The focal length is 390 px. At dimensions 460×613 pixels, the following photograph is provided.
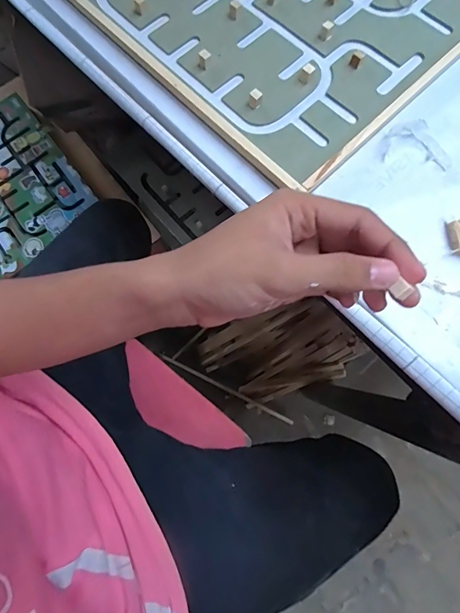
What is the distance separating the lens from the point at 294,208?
210 mm

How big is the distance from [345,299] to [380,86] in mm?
228

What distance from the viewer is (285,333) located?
0.882 m

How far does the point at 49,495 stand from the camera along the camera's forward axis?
362mm

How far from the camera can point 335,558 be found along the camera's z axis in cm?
51.6

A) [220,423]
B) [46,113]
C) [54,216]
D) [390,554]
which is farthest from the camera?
[390,554]

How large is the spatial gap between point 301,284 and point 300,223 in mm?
41

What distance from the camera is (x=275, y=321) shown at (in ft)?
2.732

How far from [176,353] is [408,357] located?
808mm

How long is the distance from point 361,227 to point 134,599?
1.272 feet

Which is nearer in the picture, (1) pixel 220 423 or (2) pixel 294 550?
(2) pixel 294 550

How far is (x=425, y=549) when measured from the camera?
1.032m

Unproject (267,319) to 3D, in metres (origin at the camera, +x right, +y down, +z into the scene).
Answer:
(0.078, 0.019, 0.839)

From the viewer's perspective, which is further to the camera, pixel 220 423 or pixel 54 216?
pixel 54 216

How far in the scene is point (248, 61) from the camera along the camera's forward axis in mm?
339

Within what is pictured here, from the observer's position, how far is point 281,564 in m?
0.472

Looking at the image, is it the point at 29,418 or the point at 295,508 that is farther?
the point at 295,508

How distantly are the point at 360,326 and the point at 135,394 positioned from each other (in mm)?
318

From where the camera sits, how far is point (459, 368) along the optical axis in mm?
291

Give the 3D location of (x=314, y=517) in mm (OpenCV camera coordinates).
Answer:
(97, 239, 504)

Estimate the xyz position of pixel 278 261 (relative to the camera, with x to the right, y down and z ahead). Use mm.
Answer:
(24, -24, 191)

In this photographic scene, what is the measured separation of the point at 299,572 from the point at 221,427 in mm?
168

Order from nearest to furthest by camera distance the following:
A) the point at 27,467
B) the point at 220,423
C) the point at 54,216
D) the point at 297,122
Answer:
the point at 297,122
the point at 27,467
the point at 220,423
the point at 54,216
